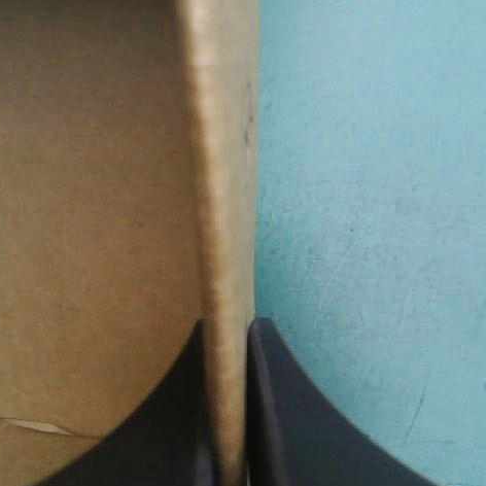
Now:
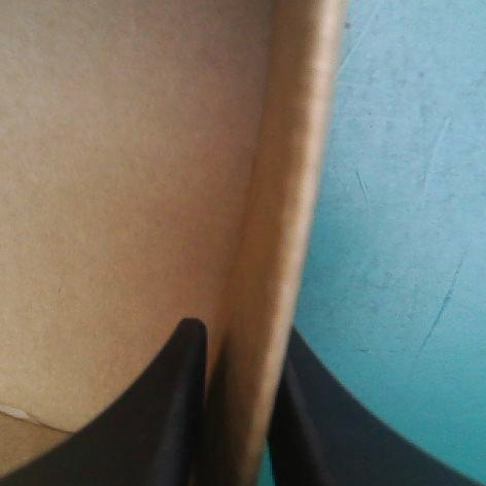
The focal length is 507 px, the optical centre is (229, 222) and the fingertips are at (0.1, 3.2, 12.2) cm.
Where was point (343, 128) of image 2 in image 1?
[350, 284]
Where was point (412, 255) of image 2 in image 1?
[397, 368]
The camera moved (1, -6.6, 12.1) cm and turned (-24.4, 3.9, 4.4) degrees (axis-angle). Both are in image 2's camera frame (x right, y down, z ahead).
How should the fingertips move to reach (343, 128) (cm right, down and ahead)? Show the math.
Same point in image 1: (350, 284)
Lens distortion: small
Without the rotation = (350, 284) rotated by (24.4, -3.9, -4.4) degrees = (314, 55)
Shift in y = 55 - 128 = -73 px
Pixels from centre = 55 - 222 = -167 px
Depth = (focal length * move down - pixels from centre * move ahead) / shift = (507 * (-6.6) - (-167) * 12.1) / (-73) = (-3346.2 - (-2020.7)) / (-73) = -1325.5 / (-73) = 18.2 cm
Right of the camera = (x - centre x) * depth / focal length = (343 - 229) * 18.2 / 507 = 4.1 cm
Down from the camera = (y - centre y) * depth / focal length = (128 - 222) * 18.2 / 507 = -3.4 cm
From the fingertips = (right, down, depth) - fingertips = (4.1, -3.4, 18.2) - (0.1, 3.2, 12.2) = (4.0, -6.6, 6.0) cm
Between the fingers? no
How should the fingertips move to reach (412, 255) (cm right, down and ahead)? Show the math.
Same point in image 1: (397, 368)
Lens distortion: small
Without the rotation = (397, 368) rotated by (24.4, -3.9, -4.4) degrees = (358, 136)
Shift in y = 136 - 255 = -119 px
Pixels from centre = 136 - 222 = -86 px
Depth = (focal length * move down - pixels from centre * move ahead) / shift = (507 * (-6.6) - (-86) * 12.1) / (-119) = (-3346.2 - (-1040.6)) / (-119) = -2305.6 / (-119) = 19.4 cm
Right of the camera = (x - centre x) * depth / focal length = (412 - 229) * 19.4 / 507 = 7.0 cm
Down from the camera = (y - centre y) * depth / focal length = (255 - 222) * 19.4 / 507 = 1.3 cm
From the fingertips = (right, down, depth) - fingertips = (7.0, 1.3, 19.4) - (0.1, 3.2, 12.2) = (6.9, -1.9, 7.2) cm
Between the fingers? no
